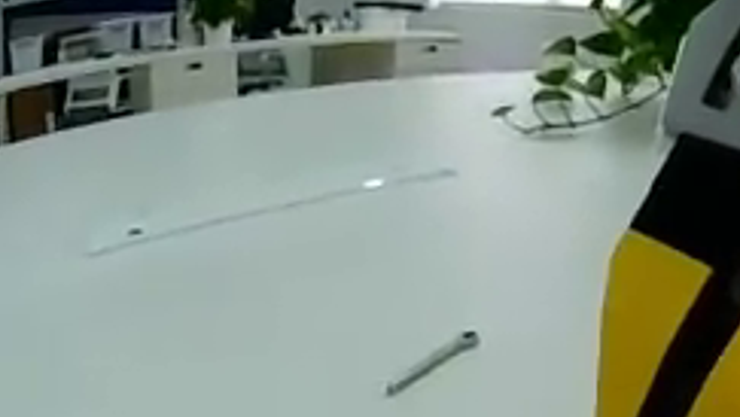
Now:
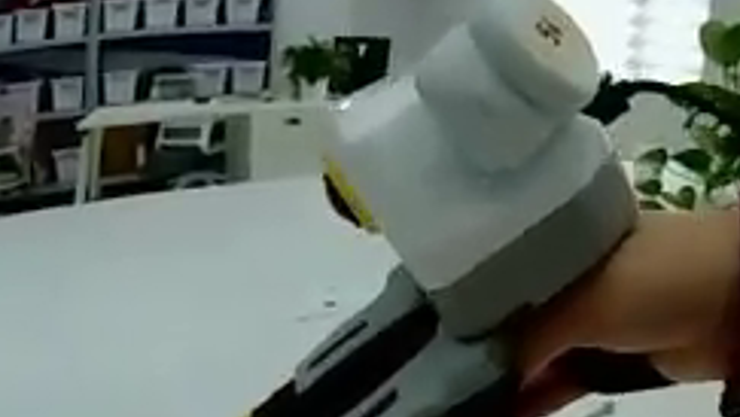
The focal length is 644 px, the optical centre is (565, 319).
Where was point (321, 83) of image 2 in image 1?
[225, 26]
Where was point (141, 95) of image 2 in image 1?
[48, 60]
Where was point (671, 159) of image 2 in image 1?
[580, 46]
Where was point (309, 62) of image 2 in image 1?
[212, 5]
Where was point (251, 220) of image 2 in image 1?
[94, 155]
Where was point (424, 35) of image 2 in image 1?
out of view
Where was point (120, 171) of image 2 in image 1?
hidden
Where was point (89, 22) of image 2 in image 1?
out of view
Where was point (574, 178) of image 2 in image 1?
moved
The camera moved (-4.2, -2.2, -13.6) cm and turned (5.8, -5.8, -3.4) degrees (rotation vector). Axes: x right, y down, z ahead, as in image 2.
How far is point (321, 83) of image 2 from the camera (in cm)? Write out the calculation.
Match in image 1: (225, 26)
Lens distortion: too large to triangulate
Depth by eye ≈ 314.2 cm
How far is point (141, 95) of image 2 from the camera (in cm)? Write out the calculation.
Match in image 1: (48, 60)
Lens distortion: too large to triangulate
Depth by eye ≈ 395.5 cm
